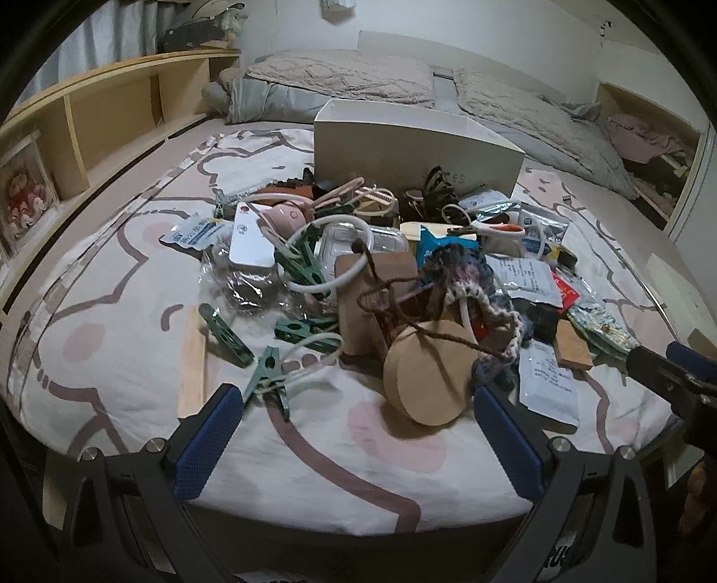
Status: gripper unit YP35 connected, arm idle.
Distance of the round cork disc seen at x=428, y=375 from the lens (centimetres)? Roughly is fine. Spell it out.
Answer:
Sixteen centimetres.
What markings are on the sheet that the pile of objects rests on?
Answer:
brown curving lines and pink patches
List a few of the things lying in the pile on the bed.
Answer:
green clothespins, cables, scissors, silver packets, wooden pieces
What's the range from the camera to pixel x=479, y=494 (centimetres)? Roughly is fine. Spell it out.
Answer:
Thirteen centimetres.
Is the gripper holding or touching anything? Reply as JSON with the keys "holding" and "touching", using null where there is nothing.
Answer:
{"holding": null, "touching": null}
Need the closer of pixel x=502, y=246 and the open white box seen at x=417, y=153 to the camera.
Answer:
Pixel x=502, y=246.
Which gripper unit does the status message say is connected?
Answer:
YP35
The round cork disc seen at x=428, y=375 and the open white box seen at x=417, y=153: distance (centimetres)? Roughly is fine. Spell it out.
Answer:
Twenty-nine centimetres.
